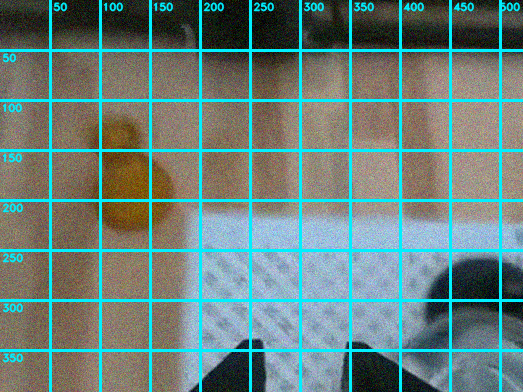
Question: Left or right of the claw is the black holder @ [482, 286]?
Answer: right

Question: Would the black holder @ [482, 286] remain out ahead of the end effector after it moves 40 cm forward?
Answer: nope

